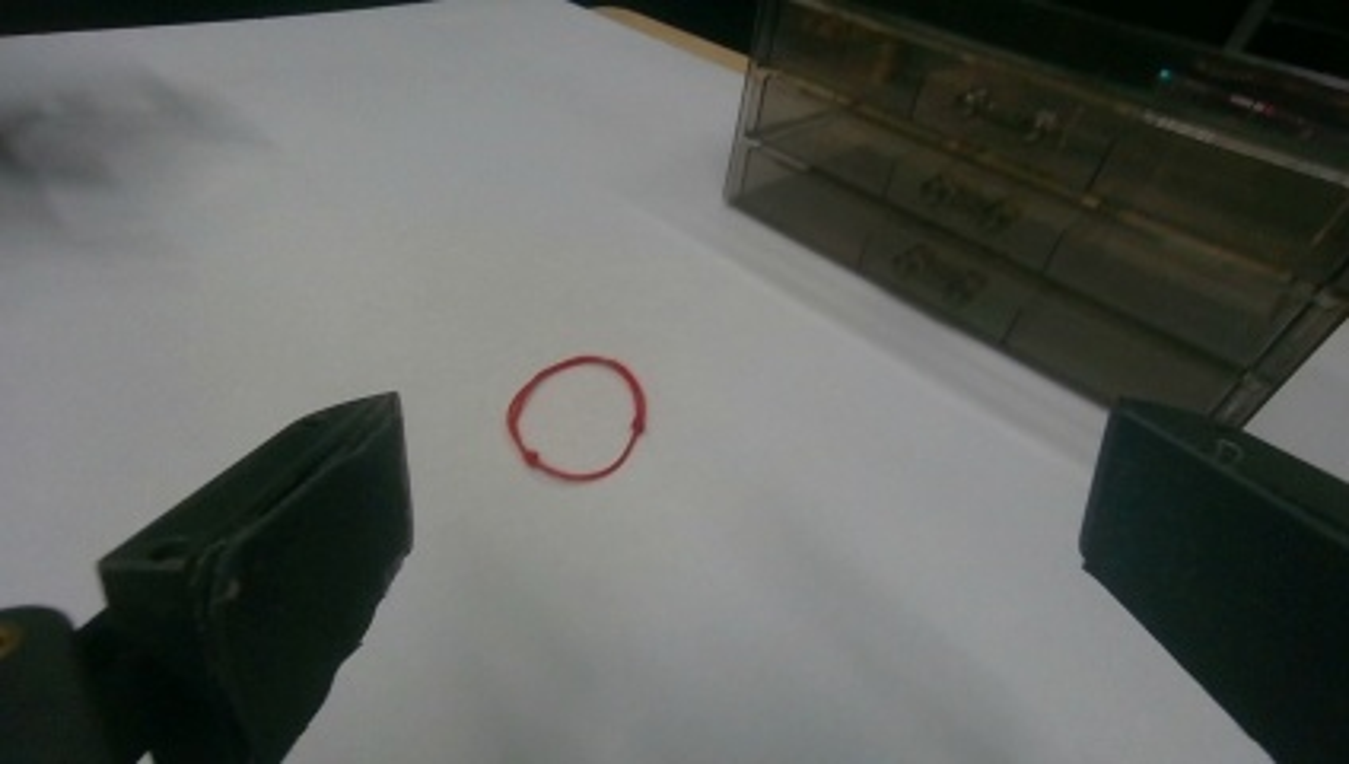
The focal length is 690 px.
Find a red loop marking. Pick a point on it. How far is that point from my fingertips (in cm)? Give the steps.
Where the fingertips would meet: pixel (728, 421), depth: about 11.2 cm
Red loop marking: pixel (612, 364), depth: about 25.3 cm
Forward = object depth - fingertip depth = 25.3 - 11.2 = 14.1 cm
Right of the fingertips: about -3.1 cm
Down from the fingertips: about -1.3 cm
Distance = sqrt(forward^2 + right^2 + down^2) = sqrt(14.1^2 + (-3.1)^2 + (-1.3)^2) = 14.5 cm
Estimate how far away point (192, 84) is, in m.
0.399
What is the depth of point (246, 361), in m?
0.234
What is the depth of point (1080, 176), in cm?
23.9
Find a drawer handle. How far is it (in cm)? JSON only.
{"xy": [1038, 122], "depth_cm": 23.9}
